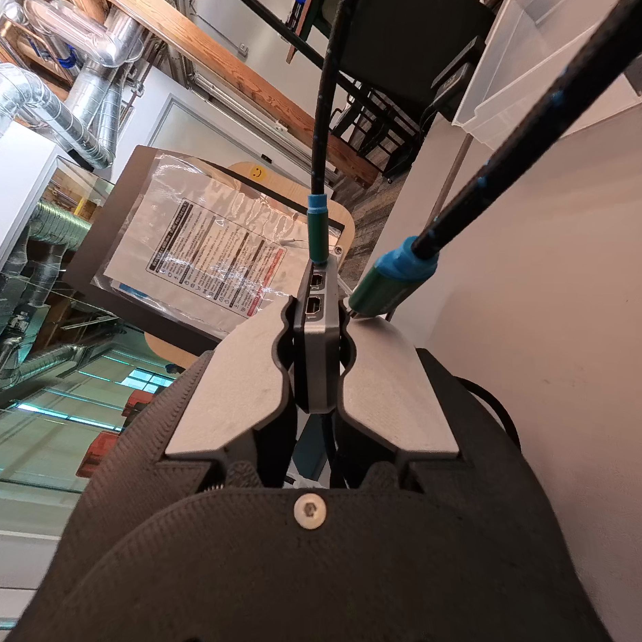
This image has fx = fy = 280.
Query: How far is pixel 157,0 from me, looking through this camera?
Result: 7.0 ft
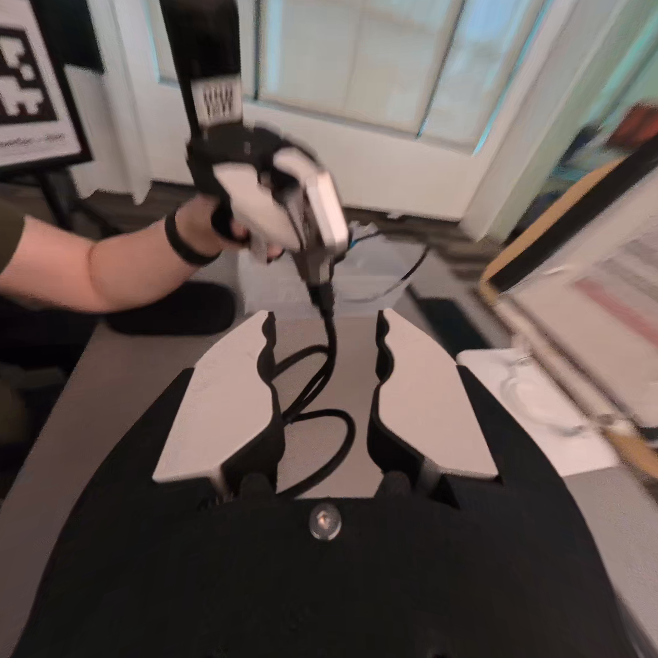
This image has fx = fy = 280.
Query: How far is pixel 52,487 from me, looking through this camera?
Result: 0.9 ft
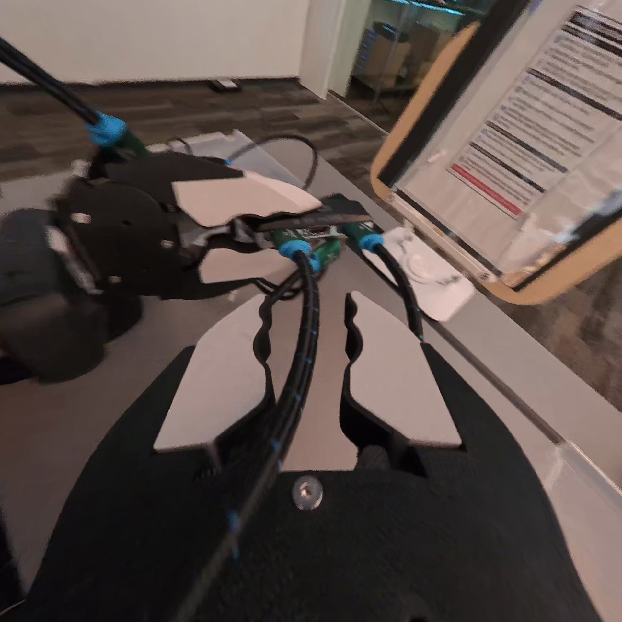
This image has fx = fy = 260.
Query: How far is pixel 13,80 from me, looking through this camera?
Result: 5.6 ft
